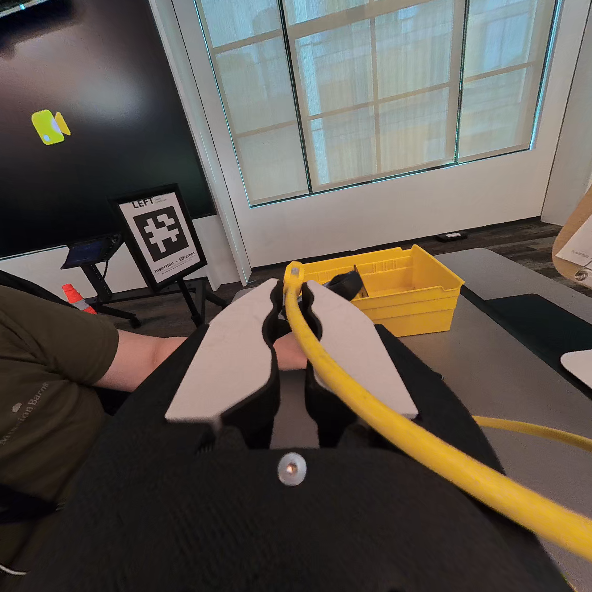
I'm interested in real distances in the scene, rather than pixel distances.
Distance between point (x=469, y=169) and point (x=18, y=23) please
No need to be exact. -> 3.4 meters
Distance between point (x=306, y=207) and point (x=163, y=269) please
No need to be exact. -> 2.2 meters
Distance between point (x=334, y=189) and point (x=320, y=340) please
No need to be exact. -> 2.9 meters
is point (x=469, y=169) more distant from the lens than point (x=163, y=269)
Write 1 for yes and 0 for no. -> 1
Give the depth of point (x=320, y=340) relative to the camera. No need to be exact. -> Somewhere near 0.1 meters.
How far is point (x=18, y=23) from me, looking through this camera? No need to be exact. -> Somewhere near 1.1 meters.
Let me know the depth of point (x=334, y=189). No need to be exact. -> About 2.7 meters.
